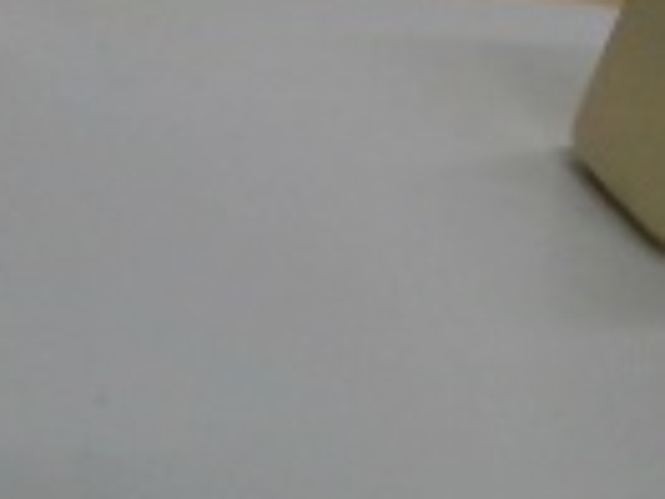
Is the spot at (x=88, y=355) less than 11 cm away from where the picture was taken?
No.
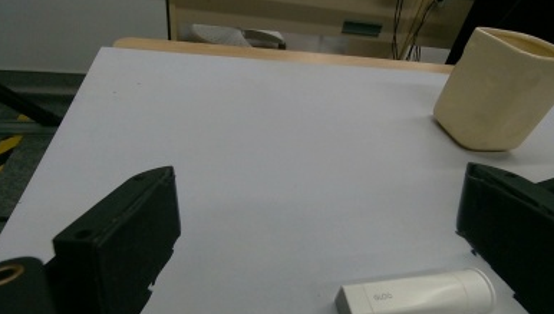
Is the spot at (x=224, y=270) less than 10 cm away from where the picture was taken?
No.
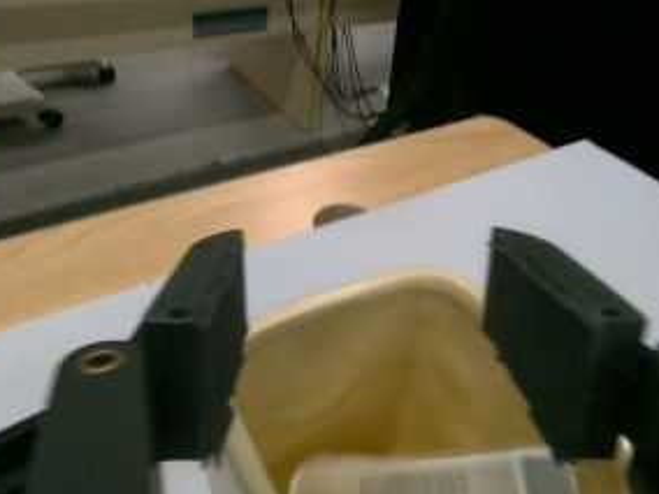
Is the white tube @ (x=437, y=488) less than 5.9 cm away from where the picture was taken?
No.
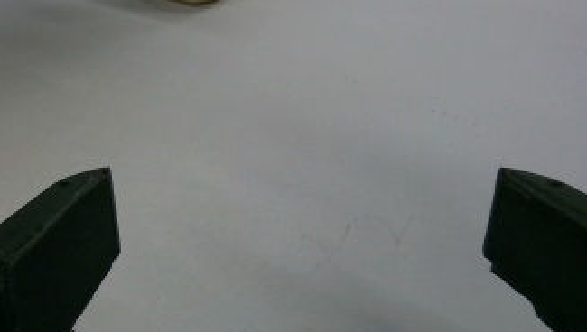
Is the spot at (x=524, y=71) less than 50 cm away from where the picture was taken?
Yes.
